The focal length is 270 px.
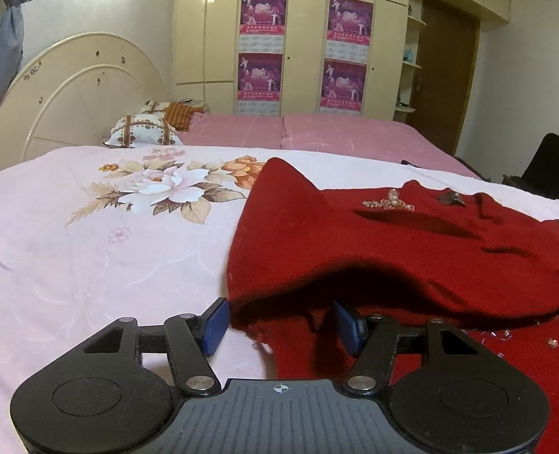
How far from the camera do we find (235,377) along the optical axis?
12.5 centimetres

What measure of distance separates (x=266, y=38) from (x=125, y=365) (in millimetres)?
2480

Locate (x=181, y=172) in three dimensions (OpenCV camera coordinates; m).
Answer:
(-0.115, -0.065, 0.310)

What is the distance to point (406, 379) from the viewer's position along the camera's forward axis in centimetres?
5.8

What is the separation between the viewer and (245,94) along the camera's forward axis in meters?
2.210

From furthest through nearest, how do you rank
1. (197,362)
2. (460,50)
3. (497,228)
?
1. (460,50)
2. (497,228)
3. (197,362)

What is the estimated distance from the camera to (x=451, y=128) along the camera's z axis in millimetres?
2740

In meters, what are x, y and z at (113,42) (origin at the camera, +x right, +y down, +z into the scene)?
(-0.910, -1.036, 1.070)

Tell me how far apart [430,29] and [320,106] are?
1671 mm

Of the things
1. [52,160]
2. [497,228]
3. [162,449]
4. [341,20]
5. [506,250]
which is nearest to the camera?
[162,449]

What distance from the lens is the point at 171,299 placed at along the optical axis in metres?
0.162

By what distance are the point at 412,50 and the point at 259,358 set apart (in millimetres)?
3188

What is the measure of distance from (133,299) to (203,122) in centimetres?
174.2

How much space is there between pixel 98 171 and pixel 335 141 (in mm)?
1098

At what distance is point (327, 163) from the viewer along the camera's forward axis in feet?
1.190

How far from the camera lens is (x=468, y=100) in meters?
2.532

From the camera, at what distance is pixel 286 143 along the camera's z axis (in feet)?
3.994

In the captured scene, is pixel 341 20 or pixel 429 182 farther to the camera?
pixel 341 20

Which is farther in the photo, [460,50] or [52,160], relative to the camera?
[460,50]

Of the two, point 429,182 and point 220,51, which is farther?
point 220,51

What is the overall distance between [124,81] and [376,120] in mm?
1659

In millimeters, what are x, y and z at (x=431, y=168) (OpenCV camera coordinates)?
(673, -270, 1086)

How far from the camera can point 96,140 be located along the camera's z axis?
1131 mm
